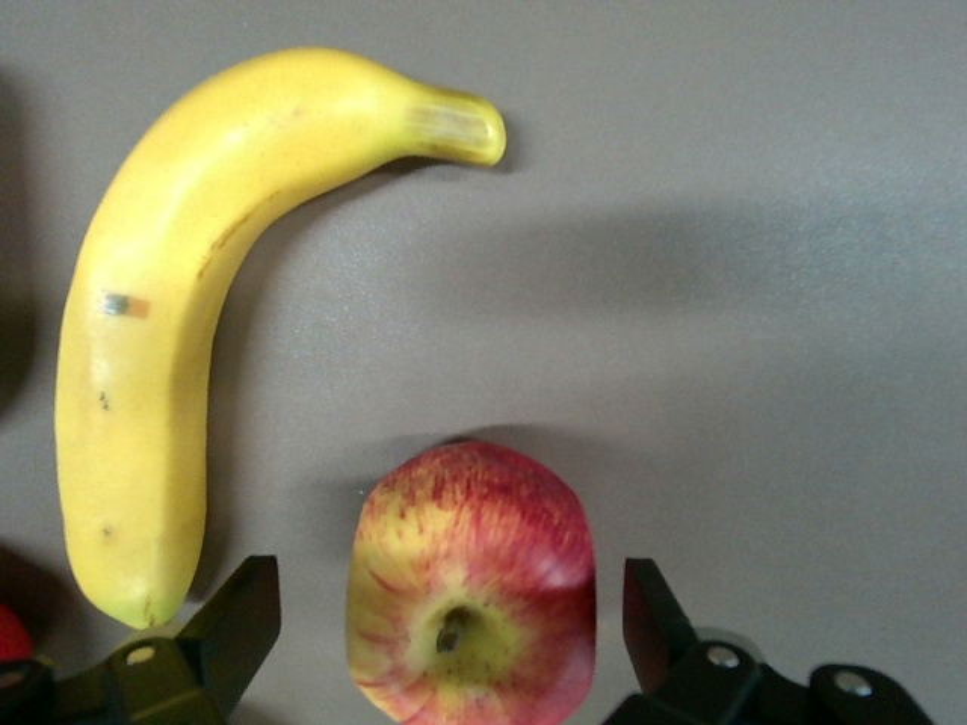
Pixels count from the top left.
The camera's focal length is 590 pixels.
Imagine arms parked at each side of the frame. Which arm, right or left, would need to stretch more to reach the banana? Answer: right
Setting something down next to the apple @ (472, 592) but not between the banana and the apple, which side of the apple should it go, right or left? Answer: right
